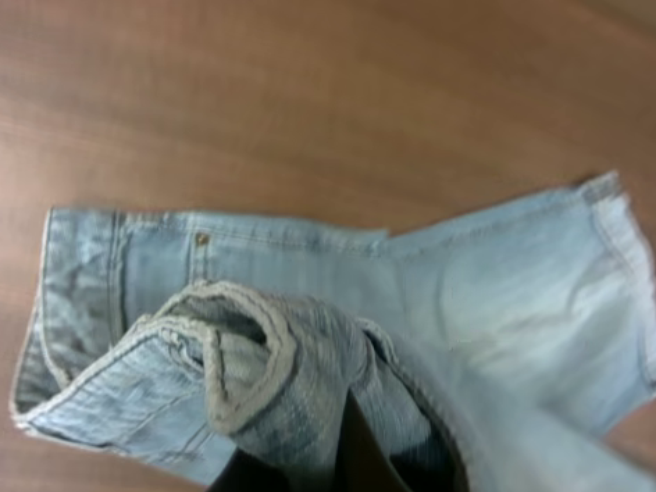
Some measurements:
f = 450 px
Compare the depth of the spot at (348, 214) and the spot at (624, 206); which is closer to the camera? The spot at (348, 214).
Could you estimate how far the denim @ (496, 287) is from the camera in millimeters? 369 millimetres.
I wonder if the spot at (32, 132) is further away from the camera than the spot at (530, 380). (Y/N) N.
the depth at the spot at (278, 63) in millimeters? 333 millimetres.
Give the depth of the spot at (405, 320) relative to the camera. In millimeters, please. 343 millimetres.
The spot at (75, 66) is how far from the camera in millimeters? 292 millimetres.
